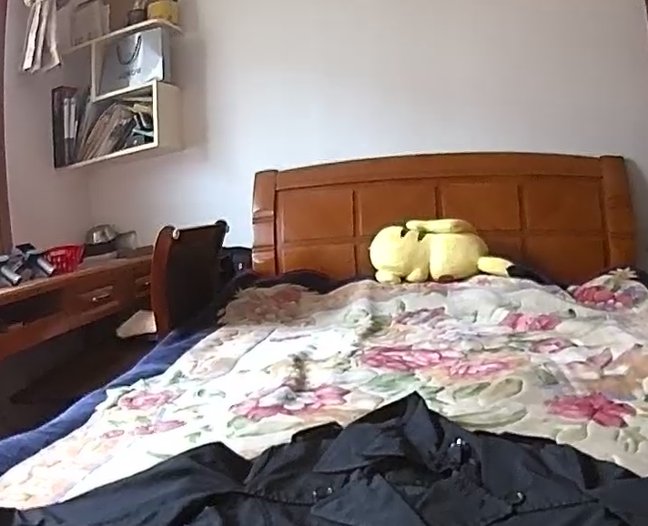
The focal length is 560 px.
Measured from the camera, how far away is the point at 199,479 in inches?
24.24

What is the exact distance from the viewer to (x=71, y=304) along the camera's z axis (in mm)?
1750

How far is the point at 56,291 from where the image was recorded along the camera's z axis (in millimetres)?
1703

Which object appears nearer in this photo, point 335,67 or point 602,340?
point 602,340

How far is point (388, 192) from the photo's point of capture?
6.746ft

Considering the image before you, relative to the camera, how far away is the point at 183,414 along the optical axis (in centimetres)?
97.7

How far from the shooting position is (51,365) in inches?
69.14

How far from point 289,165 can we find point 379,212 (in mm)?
421

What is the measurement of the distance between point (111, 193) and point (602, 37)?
2084 mm

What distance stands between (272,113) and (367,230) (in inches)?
24.40

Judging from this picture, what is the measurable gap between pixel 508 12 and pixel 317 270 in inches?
48.26

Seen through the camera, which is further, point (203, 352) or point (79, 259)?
point (79, 259)

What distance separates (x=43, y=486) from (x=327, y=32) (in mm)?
1911

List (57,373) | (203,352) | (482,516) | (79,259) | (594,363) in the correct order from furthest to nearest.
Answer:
(79,259) > (57,373) > (203,352) > (594,363) > (482,516)

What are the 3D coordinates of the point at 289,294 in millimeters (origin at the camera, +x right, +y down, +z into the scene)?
(-110, 101, 1857)

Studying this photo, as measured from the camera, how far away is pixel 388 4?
80.75 inches

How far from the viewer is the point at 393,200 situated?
2046 mm

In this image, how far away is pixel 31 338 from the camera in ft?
5.028

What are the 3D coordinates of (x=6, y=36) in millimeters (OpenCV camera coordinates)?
(-1227, -960, 1853)

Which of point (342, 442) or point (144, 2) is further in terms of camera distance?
point (144, 2)

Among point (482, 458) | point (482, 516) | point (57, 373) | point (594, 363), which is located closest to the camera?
point (482, 516)

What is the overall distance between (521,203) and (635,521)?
163.8cm

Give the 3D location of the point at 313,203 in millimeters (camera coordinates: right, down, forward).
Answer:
(-41, -224, 2129)
